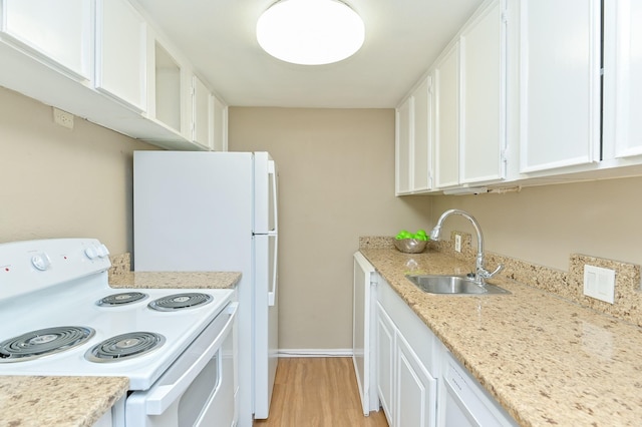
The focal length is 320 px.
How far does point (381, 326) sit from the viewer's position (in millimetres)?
1875

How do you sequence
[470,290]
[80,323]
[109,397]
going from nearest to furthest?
[109,397] < [80,323] < [470,290]

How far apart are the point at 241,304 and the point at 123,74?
4.23 ft

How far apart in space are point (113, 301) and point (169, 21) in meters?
1.30

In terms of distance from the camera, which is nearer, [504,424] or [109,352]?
[504,424]

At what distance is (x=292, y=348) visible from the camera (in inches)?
111

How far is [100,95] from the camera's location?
1.18 meters

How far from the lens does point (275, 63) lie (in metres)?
1.93

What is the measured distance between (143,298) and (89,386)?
724 millimetres

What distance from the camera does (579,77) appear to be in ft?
2.85

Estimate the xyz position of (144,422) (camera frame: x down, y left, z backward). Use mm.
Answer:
(497, 418, -756)

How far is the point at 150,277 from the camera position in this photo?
170 cm

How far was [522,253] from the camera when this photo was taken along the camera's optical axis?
62.3 inches

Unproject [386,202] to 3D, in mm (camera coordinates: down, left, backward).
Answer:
(-94, -586, -2838)

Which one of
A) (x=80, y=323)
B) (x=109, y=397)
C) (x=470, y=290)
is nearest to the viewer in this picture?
(x=109, y=397)

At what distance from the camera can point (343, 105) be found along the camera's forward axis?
2.71 metres

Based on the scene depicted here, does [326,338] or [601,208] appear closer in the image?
[601,208]

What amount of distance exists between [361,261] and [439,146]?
0.99 meters

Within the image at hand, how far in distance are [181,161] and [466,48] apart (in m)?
1.60

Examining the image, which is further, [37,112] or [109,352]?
[37,112]

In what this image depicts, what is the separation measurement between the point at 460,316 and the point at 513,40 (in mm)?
1016

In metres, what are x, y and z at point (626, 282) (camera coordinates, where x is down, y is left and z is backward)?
(0.22, -0.99, -1.04)

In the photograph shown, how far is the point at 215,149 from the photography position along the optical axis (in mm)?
2479
